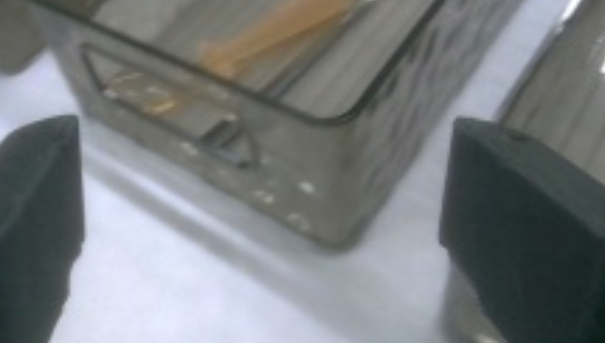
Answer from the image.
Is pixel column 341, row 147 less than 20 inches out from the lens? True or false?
true
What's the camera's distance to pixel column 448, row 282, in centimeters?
approximately 21.7 centimeters
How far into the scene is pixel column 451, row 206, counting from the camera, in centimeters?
approximately 10.0 centimeters
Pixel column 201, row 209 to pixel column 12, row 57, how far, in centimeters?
approximately 14.3 centimeters
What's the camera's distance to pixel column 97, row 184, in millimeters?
approximately 261 millimeters
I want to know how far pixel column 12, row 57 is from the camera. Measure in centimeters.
approximately 30.0 centimeters
